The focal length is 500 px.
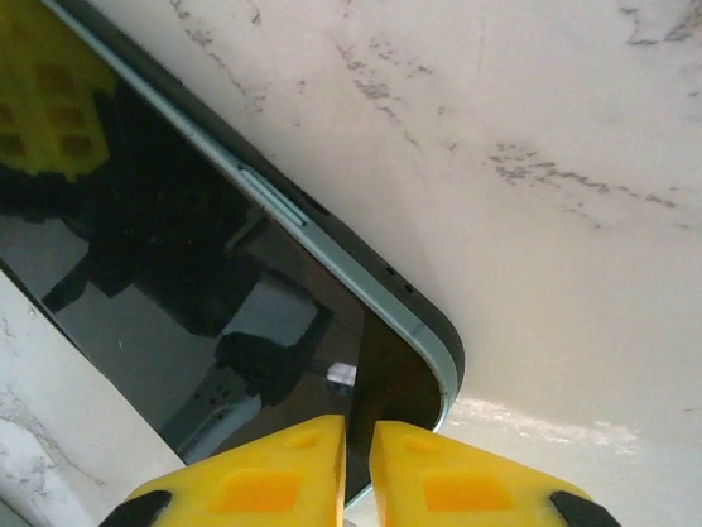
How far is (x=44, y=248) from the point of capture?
134 millimetres

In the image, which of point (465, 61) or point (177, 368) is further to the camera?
point (177, 368)

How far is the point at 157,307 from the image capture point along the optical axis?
122 mm

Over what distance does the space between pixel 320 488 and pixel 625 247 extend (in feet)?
0.209

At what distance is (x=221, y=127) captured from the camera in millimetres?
106

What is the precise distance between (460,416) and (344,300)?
0.120ft

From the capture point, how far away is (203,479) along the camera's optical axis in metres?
0.069

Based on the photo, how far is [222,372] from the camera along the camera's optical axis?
0.120 m

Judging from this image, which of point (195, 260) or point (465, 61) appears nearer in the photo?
point (465, 61)

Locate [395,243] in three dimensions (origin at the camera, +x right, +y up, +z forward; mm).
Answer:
(9, 4, 101)

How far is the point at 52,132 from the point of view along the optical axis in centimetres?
11.8

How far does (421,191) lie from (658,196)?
40mm

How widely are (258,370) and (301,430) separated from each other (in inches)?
1.28

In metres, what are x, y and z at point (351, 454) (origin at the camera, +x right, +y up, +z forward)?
(0.000, -0.041, 0.109)

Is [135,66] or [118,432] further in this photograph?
[118,432]

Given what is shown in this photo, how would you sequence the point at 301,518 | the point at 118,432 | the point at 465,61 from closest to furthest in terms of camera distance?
the point at 301,518 → the point at 465,61 → the point at 118,432

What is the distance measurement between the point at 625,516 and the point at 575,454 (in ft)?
0.052

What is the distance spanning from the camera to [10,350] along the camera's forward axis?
16.4cm

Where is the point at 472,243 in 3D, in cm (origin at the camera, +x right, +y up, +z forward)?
(2.3, 0.4, 9.5)

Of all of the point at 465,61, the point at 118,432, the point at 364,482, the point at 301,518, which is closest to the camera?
the point at 301,518

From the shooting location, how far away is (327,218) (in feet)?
0.338

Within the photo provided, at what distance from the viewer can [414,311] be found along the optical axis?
0.097 meters
